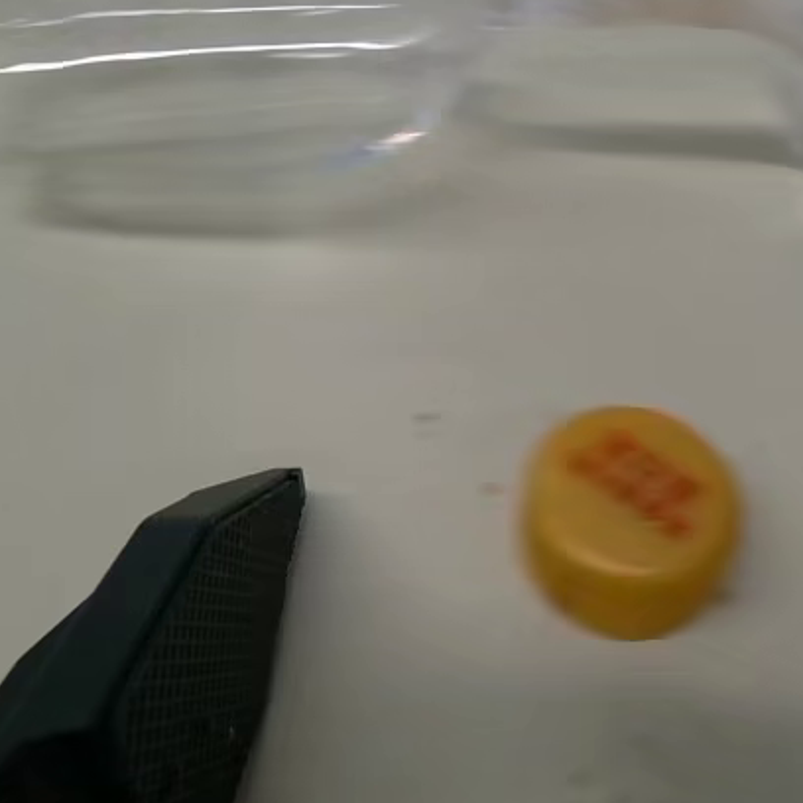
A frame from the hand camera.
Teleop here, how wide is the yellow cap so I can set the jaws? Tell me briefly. Around 26 millimeters across.
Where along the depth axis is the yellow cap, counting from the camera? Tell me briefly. It's about 91 millimeters away.
